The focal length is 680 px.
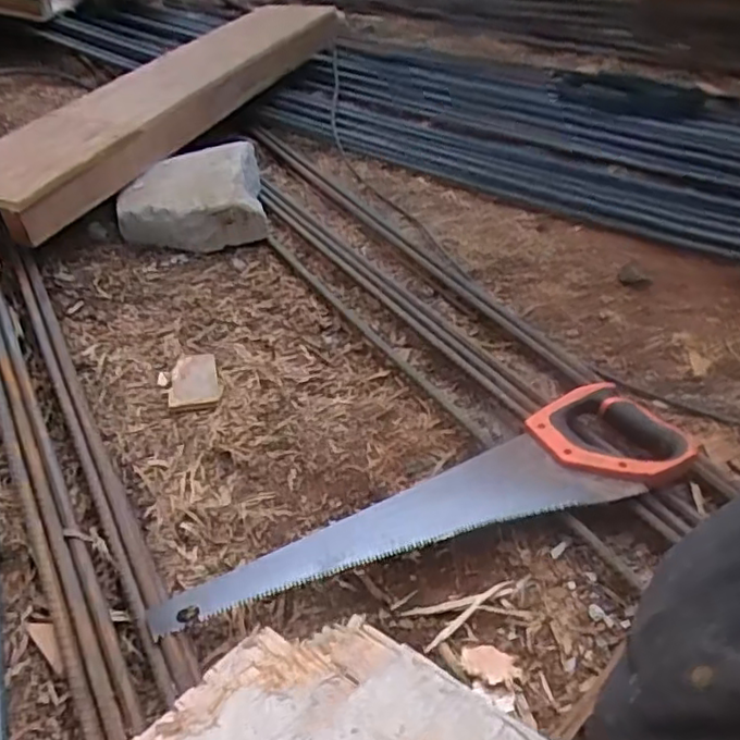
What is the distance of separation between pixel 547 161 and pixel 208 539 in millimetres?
977

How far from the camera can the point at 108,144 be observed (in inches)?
37.57

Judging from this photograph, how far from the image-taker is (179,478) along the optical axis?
0.678 metres

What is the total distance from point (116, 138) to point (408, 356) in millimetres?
532

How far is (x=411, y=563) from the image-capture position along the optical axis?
24.64 inches

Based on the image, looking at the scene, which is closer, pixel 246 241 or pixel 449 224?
pixel 246 241

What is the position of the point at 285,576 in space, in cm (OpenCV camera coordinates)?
(-6.9, 17.0, 55.7)

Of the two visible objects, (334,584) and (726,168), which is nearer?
(334,584)

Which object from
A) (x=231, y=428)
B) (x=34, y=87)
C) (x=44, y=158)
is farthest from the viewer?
(x=34, y=87)

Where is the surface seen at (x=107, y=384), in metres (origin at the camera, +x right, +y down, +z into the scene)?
(-0.299, 0.017, 0.770)

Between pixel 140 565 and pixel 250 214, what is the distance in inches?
22.64

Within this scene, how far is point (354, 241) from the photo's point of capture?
104.8 centimetres

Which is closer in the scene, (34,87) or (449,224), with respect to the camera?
(449,224)

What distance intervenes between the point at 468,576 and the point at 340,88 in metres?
1.180

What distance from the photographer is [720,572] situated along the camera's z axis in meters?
0.415

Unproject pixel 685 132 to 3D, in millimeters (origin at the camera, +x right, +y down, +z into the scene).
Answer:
(609, -460, 1308)

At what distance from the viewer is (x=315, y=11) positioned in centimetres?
159.0

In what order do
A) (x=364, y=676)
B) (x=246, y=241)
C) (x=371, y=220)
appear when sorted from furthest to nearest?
1. (x=371, y=220)
2. (x=246, y=241)
3. (x=364, y=676)

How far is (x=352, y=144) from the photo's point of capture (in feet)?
4.293

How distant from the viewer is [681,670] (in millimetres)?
404

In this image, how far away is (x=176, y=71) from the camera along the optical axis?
1.226 metres

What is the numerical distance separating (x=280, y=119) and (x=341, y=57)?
1.067 feet

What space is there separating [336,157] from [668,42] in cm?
124.1
